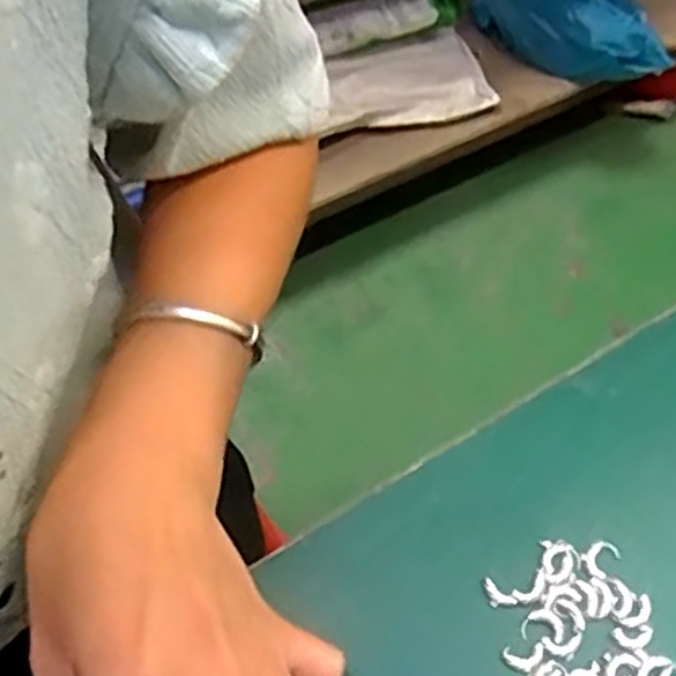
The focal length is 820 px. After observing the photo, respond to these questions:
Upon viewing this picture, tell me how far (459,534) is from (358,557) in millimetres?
38

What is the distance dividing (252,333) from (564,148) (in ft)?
3.79

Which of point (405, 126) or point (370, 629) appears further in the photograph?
point (405, 126)

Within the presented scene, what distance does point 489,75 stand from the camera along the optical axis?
1.20 meters

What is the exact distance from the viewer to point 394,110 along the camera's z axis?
3.652 ft

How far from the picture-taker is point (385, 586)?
11.25 inches

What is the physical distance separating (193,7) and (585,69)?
3.322 ft

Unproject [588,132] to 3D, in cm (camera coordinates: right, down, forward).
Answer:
(43.0, -34.9, 138.5)

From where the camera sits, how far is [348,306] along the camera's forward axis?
1.26 meters

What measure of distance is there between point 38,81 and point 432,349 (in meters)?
0.99

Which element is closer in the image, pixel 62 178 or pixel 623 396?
pixel 62 178

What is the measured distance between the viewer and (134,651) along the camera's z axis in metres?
0.22

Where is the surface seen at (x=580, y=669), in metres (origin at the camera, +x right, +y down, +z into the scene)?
(0.083, 0.114, 0.268)

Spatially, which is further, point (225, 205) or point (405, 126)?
point (405, 126)

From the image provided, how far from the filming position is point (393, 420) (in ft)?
3.77

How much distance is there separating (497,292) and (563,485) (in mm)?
950

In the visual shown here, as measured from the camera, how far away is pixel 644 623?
27.5cm

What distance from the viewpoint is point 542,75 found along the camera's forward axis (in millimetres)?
1179

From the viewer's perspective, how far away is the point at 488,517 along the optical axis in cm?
29.9

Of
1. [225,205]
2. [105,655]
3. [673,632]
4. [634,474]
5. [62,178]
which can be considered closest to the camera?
[105,655]

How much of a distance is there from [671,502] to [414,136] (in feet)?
2.87

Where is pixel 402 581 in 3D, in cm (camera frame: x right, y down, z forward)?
(2.4, 8.8, 28.7)

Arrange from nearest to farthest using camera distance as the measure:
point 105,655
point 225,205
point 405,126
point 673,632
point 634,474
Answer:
point 105,655
point 673,632
point 634,474
point 225,205
point 405,126
